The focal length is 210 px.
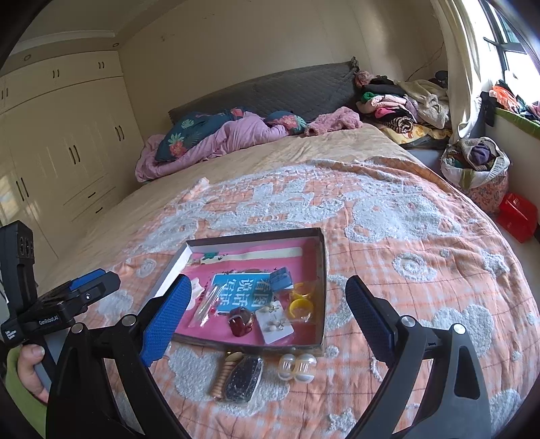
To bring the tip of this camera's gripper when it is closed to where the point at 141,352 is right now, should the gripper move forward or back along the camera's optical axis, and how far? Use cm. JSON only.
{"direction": "back", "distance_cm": 7.2}

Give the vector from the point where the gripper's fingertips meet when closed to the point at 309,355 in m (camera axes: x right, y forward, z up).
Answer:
(0.045, 0.067, -0.114)

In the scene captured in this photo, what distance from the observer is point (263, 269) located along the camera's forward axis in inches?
14.39

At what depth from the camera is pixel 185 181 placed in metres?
1.16

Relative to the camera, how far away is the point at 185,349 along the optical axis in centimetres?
25.6

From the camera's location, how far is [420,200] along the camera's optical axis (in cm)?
39.9

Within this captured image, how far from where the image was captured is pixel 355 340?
0.688 feet

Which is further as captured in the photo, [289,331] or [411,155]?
[411,155]

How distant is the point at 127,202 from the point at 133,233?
720mm

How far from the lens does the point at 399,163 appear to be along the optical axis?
0.58 metres

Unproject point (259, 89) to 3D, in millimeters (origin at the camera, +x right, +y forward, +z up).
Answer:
(-87, 1785, 1326)

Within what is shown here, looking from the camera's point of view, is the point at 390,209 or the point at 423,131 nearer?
the point at 390,209

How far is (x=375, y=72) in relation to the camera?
1.52 m

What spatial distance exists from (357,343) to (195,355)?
8.89 inches

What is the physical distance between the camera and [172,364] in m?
0.24

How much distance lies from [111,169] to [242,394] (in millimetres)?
2766

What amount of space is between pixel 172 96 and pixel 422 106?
2677 mm

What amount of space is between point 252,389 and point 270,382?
2.5 centimetres

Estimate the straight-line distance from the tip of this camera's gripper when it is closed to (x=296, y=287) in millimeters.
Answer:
185

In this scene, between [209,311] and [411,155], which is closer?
[209,311]

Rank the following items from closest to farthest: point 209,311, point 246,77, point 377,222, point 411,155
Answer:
point 209,311, point 377,222, point 411,155, point 246,77

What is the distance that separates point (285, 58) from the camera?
1671 millimetres

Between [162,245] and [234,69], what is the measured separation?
2.17 metres

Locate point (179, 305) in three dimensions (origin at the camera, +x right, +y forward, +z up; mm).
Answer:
(-47, 96, -44)

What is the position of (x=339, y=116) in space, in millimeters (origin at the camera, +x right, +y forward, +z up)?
(532, 1348, 791)

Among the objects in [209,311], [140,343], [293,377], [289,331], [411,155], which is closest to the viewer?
[140,343]

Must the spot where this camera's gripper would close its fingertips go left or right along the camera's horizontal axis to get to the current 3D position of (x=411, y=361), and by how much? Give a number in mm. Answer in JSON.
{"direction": "right", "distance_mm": 47}
